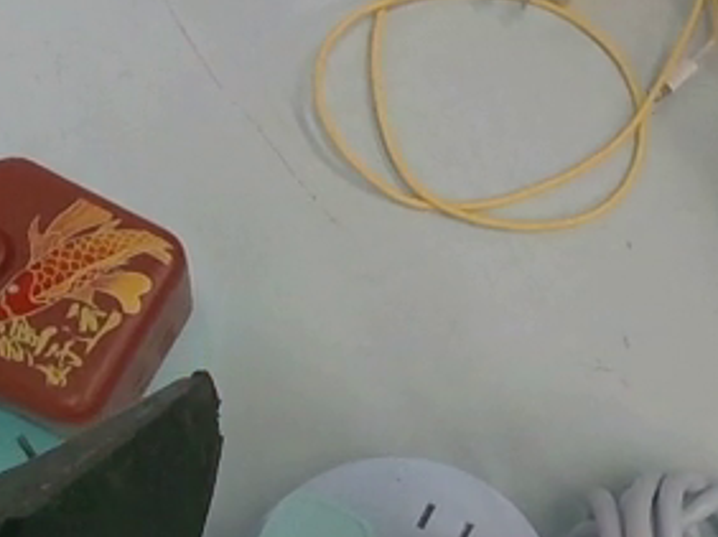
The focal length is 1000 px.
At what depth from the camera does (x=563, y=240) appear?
0.357 metres

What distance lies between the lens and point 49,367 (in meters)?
0.257

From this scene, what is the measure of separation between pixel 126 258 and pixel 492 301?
0.135 metres

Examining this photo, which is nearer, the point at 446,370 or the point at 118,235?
the point at 118,235

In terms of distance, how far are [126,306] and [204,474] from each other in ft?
0.394

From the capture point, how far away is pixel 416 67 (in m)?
0.388

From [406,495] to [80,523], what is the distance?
196mm

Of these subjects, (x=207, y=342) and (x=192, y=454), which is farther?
(x=207, y=342)

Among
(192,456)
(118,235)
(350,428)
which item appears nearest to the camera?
(192,456)

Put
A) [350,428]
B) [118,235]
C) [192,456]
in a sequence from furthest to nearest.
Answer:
[350,428] > [118,235] > [192,456]

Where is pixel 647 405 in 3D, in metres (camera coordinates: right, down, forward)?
(0.099, 0.047, 0.331)

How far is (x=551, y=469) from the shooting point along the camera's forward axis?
325 millimetres

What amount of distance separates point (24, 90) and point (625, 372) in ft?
0.802

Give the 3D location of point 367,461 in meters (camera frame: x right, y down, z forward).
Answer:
(0.003, 0.058, 0.301)

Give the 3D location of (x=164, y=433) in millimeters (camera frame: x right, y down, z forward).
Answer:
(-25, 21, 134)

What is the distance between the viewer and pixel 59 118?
387 millimetres

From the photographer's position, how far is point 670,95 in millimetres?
378

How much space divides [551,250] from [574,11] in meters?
0.106

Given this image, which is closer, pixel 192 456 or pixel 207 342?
pixel 192 456

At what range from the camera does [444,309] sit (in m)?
0.350

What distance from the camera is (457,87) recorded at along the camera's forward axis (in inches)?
15.11

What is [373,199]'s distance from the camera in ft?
1.205

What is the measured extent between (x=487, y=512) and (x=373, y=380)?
68 mm
